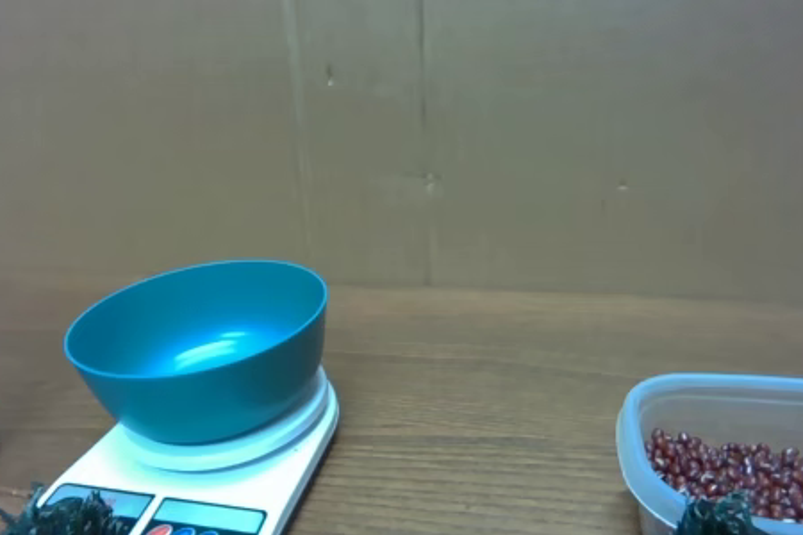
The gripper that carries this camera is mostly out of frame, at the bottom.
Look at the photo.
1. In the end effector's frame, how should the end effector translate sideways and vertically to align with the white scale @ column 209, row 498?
left: 0.110 meters, down: 0.164 meters
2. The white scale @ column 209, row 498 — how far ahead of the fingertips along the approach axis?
0.190 meters
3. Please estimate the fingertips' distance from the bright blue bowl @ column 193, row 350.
0.388 meters
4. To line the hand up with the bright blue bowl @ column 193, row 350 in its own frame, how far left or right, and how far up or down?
left: 0.160 meters, down: 0.138 meters
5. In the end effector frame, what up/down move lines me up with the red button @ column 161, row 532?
down: 0.169 meters
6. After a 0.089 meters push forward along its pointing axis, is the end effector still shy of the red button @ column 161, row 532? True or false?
true
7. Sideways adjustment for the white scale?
left: 0.110 meters
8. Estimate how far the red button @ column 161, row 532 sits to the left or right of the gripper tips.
left: 0.131 meters
